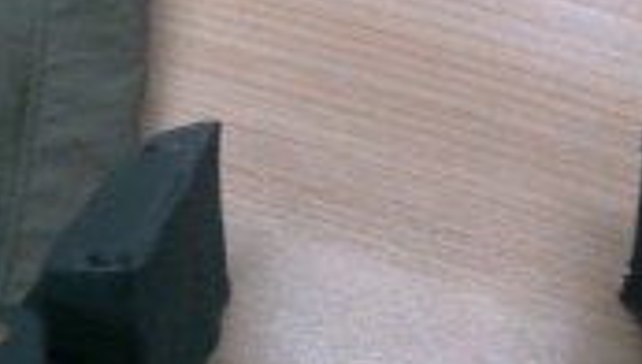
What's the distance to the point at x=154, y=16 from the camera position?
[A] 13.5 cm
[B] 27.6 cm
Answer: [A]
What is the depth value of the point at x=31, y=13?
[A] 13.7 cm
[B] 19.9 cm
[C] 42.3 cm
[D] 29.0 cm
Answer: [A]
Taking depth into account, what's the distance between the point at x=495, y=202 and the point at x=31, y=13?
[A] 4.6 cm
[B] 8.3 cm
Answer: [B]
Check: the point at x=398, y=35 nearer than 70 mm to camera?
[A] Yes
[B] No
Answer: [B]
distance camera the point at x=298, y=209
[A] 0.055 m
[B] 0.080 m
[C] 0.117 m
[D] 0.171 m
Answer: [C]
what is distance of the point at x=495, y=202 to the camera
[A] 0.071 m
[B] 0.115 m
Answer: [B]
